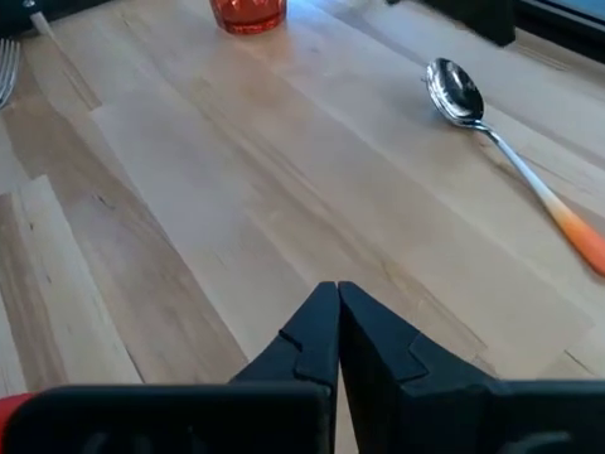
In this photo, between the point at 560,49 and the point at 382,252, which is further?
the point at 560,49

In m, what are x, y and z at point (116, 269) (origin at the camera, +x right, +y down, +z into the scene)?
(-0.100, 0.023, 0.218)

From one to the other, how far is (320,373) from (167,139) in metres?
0.253

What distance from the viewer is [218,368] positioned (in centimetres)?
18.1

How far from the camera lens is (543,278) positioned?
0.195 m

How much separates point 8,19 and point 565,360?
1.616 feet

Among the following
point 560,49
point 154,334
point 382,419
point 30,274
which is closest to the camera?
point 382,419

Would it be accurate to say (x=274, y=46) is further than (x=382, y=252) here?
Yes

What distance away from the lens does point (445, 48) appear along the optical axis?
322 mm

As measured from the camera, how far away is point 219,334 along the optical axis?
7.52 inches

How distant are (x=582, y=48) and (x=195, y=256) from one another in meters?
0.314

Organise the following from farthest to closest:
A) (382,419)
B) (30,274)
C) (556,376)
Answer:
(30,274)
(556,376)
(382,419)

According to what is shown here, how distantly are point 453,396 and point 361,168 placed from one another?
0.214m

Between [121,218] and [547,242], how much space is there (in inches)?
9.21

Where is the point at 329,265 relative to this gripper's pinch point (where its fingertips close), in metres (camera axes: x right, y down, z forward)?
(0.003, 0.001, 0.100)

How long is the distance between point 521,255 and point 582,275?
1.11 inches

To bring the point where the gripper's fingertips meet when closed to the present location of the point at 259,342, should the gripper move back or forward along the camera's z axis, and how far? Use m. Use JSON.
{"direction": "forward", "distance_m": 0.078}

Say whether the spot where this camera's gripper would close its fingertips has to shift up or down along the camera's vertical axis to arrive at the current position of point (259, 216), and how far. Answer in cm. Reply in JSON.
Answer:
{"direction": "up", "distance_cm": 2.5}

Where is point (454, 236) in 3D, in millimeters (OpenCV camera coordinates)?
(80, 5, 214)

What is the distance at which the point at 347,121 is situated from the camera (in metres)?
0.277

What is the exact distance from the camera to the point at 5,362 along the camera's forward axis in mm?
191

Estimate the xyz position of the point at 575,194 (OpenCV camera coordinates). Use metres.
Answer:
(0.150, -0.018, 0.224)

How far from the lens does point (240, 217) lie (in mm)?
234

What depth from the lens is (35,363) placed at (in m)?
0.189

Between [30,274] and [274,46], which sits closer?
[30,274]

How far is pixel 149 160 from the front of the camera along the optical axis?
26.9 cm

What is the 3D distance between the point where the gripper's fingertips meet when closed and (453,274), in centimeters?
11.2
